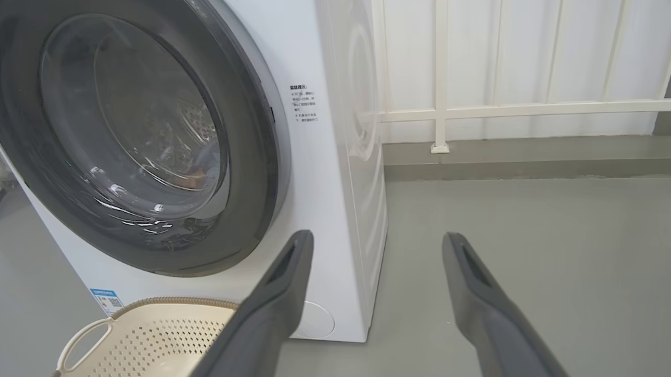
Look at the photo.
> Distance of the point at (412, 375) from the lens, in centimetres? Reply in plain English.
Its depth is about 52.8 cm.
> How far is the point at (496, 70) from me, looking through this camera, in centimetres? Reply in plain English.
Its depth is about 101.2 cm.
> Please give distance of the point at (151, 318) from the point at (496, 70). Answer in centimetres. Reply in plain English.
112.7 cm
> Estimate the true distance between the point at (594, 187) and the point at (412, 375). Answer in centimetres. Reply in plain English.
Approximately 84.6 cm.
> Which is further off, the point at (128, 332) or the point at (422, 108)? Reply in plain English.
the point at (422, 108)
